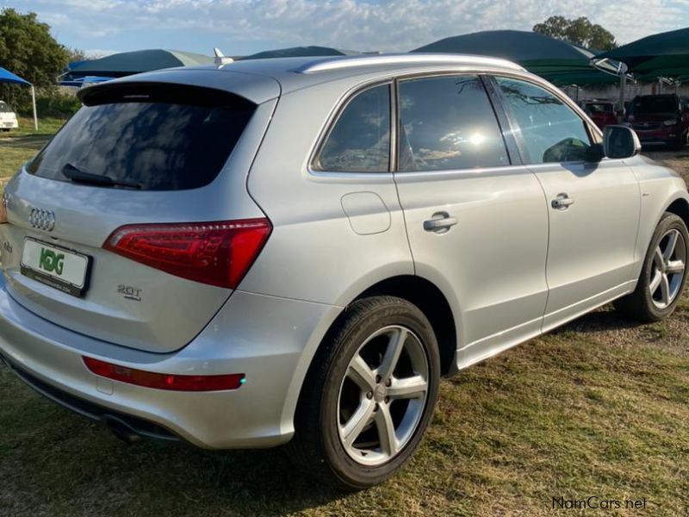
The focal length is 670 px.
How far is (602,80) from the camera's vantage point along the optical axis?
30.5 metres

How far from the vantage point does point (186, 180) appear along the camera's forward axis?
224 cm

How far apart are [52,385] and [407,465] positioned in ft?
4.84

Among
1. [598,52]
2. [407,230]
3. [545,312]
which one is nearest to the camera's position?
[407,230]

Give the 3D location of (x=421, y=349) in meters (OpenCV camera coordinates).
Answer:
(0.32, 0.38, 2.78)

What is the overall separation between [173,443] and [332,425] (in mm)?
562

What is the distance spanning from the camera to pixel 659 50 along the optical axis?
61.7 ft

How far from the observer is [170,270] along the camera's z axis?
2.13 m

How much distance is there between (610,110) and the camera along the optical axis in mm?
22375

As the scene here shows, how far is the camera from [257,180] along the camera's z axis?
2.24m

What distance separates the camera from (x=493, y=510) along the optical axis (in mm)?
2562

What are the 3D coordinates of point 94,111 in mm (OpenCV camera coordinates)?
(-1061, -623, 2822)

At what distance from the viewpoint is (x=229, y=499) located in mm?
2643

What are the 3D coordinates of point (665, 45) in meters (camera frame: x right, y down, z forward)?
(9.12, -6.06, 18.91)

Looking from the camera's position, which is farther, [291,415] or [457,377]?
[457,377]

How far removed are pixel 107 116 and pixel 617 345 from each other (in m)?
3.33

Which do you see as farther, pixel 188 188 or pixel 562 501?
pixel 562 501

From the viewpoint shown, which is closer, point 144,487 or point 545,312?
point 144,487

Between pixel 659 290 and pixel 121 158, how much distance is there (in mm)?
3832

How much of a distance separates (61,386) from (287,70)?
1.47 m

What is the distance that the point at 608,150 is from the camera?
3.84 meters

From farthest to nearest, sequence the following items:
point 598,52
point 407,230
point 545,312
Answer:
point 598,52 → point 545,312 → point 407,230

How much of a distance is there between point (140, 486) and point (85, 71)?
71.2ft
